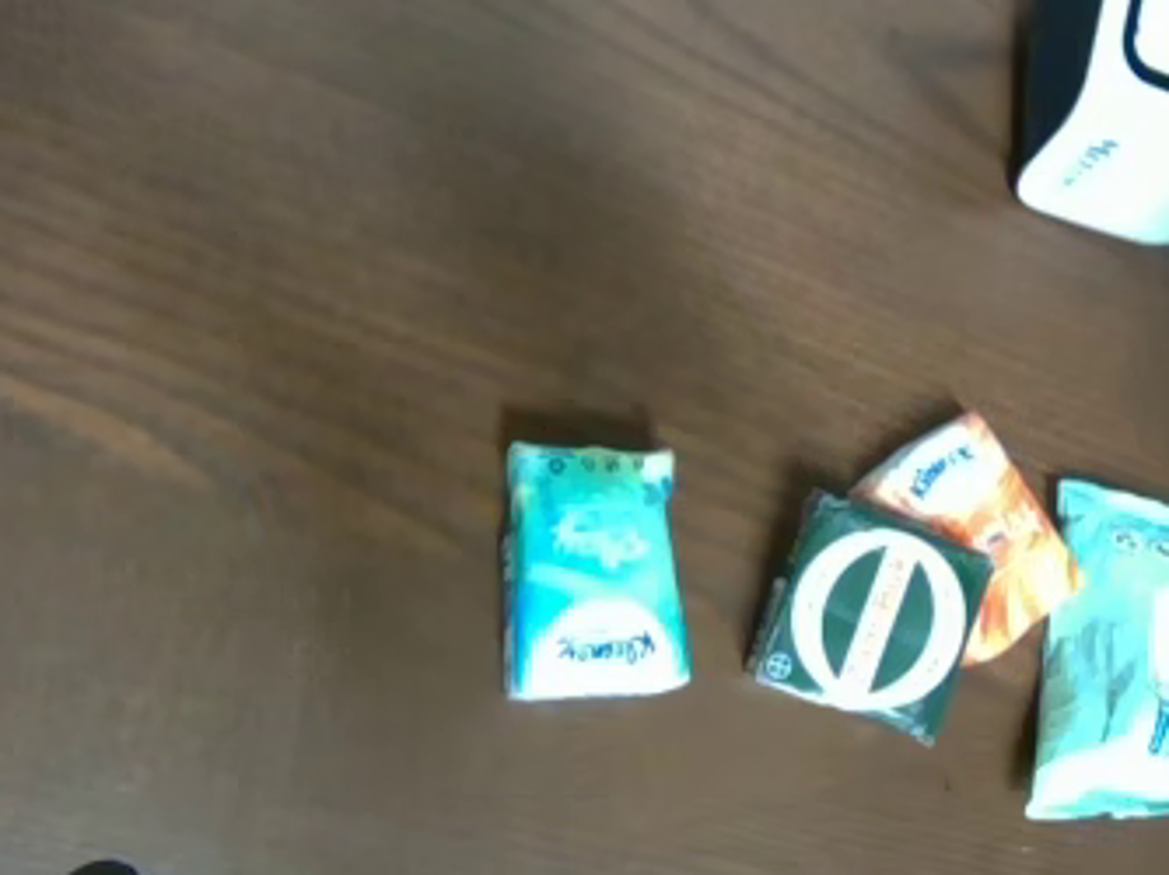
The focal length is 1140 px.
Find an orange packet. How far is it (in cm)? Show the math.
Pixel: (946, 484)
Opposite edges: (914, 445), (1031, 627)
Apparent size = √((1031 − 914)² + (627 − 445)²) = 216 px
Physical size ≈ 7.4 cm
Depth = focal length × physical size ÷ apparent size = 1140 × 7.4 ÷ 216 = 39.1 cm
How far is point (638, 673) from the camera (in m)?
0.33
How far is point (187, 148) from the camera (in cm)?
35.1
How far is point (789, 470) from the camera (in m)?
0.40
